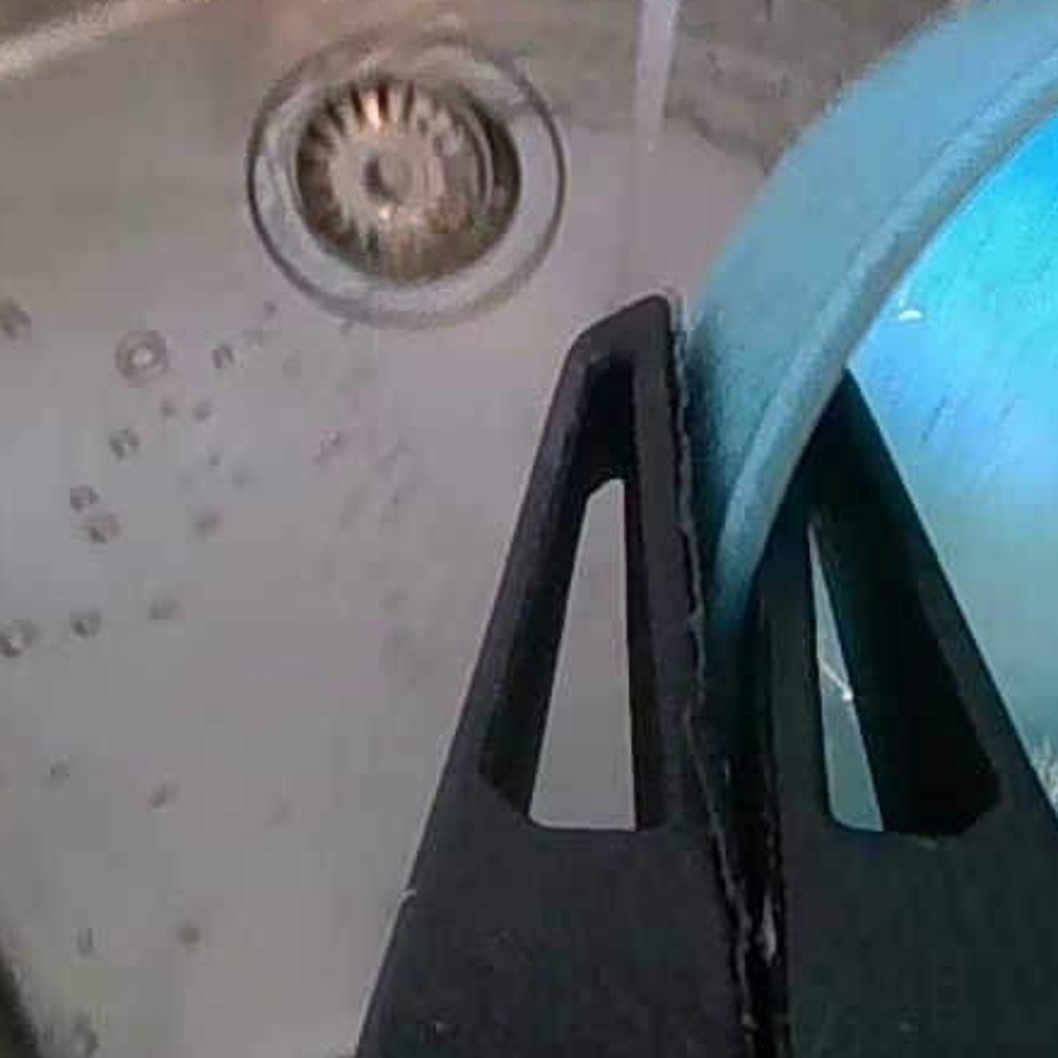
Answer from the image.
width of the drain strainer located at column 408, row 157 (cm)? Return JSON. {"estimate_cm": 12.0}
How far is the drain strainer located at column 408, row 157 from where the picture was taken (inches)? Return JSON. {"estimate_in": 23.9}
